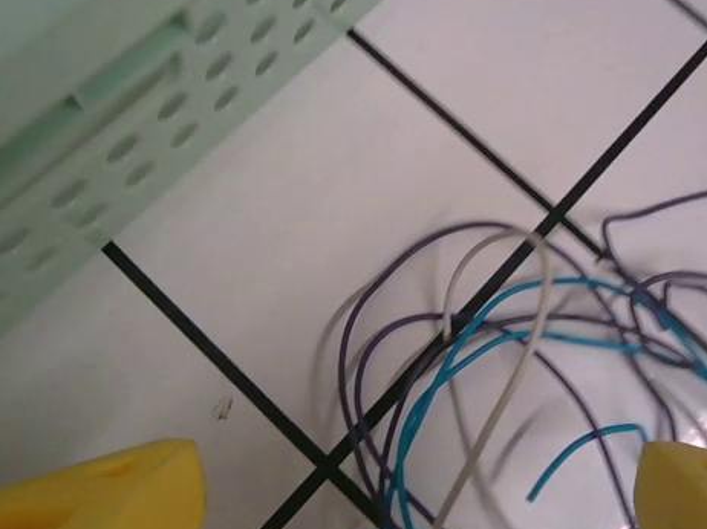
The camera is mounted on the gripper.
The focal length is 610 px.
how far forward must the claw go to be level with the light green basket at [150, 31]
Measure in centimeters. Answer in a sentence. The axial distance from the jaws to the light green basket at [150, 31] is 3.4 cm.
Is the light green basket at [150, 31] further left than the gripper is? yes
